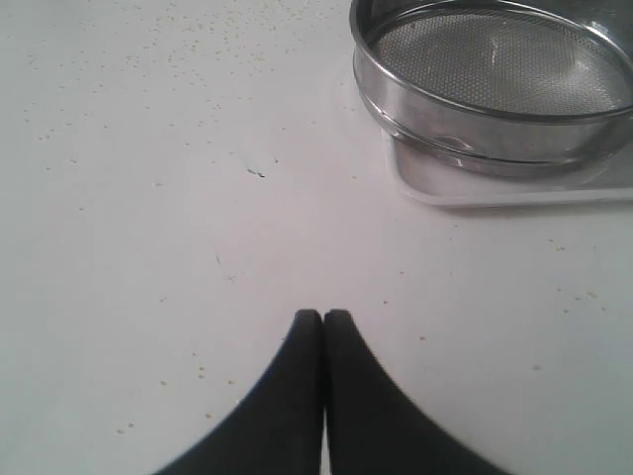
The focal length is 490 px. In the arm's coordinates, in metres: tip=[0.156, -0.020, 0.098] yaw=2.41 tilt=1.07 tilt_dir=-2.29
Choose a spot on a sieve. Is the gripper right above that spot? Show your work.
Sieve: pixel (501, 88)
Spot straight below the gripper: (322, 466)
Offset right in the picture ~ 0.125 m
Offset up in the picture ~ 0.235 m
Picture right, in the arm's axes = (cos(yaw), sin(yaw)) = (cos(2.41), sin(2.41)) = (-0.744, 0.668)
Picture up, in the arm's axes = (-sin(yaw), cos(yaw)) = (-0.668, -0.744)
Move = offset right * picture right + offset up * picture up = 0.125 * (-0.744, 0.668) + 0.235 * (-0.668, -0.744) = (-0.250, -0.091) m
Target = tip + move = (0.156, -0.020) + (-0.250, -0.091) = (-0.094, -0.111) m
Distance to move = sqrt((-0.250)**2 + (-0.091)**2) = 0.266 m
Lined up (within 0.02 m)? 0.266 >= 0.02, so no
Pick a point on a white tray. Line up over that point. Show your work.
White tray: pixel (431, 182)
Spot straight below the gripper: (322, 466)
Offset right in the picture ~ 0.070 m
Offset up in the picture ~ 0.162 m
Picture right, in the arm's axes = (cos(yaw), sin(yaw)) = (cos(2.41), sin(2.41)) = (-0.744, 0.668)
Picture up, in the arm's axes = (-sin(yaw), cos(yaw)) = (-0.668, -0.744)
Move = offset right * picture right + offset up * picture up = 0.070 * (-0.744, 0.668) + 0.162 * (-0.668, -0.744) = (-0.160, -0.074) m
Target = tip + move = (0.156, -0.020) + (-0.160, -0.074) = (-0.004, -0.094) m
Distance to move = sqrt((-0.160)**2 + (-0.074)**2) = 0.176 m
Lined up before the move (within 0.02 m)? 0.176 >= 0.02, so no
